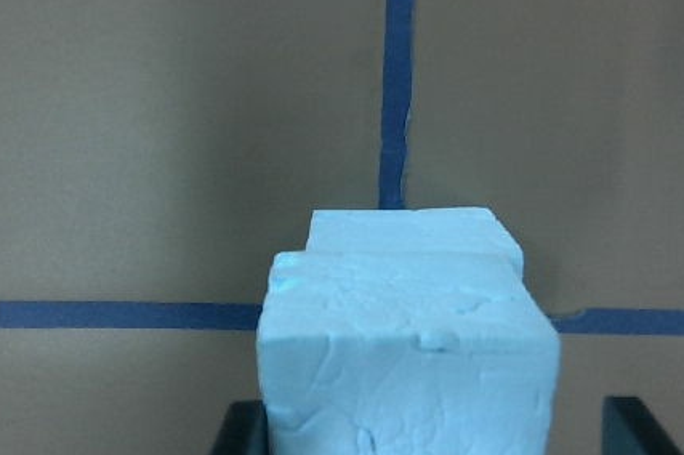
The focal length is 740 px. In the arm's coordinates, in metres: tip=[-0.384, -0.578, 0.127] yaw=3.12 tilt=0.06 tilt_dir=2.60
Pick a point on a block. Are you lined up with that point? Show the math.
Block: pixel (410, 362)
Where the gripper would land: (428, 418)
Gap right in the image: about -0.004 m
Gap up in the image: about 0.014 m
Image right, in the arm's axes = (cos(yaw), sin(yaw)) = (cos(3.12), sin(3.12)) = (-1.000, 0.022)
Image up, in the arm's axes = (-sin(yaw), cos(yaw)) = (-0.022, -1.000)
Move = gap right * image right + gap up * image up = -0.004 * (-1.000, 0.022) + 0.014 * (-0.022, -1.000) = (0.004, -0.014) m
New position = tip + move = (-0.384, -0.578) + (0.004, -0.014) = (-0.380, -0.592) m
Distance to move = sqrt(0.004^2 + (-0.014)^2) = 0.015 m
Lined up (within 0.02 m)? 0.015 < 0.02, so yes
